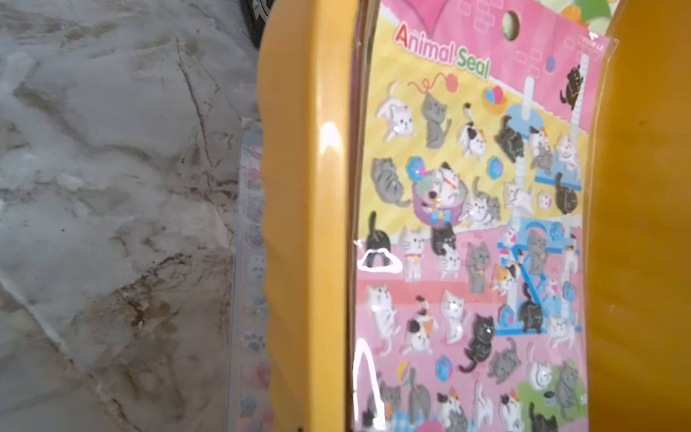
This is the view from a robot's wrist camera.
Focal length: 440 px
Q: What depth does the camera see the top pink cat sheet near (476, 275) at? (Unit: metres)
A: 0.13 metres
Q: What depth does the camera see the spot at pixel (95, 345) at? (Unit: metres)
A: 0.18 metres
Q: What depth does the camera see the spot at pixel (106, 295) at? (Unit: metres)
A: 0.19 metres
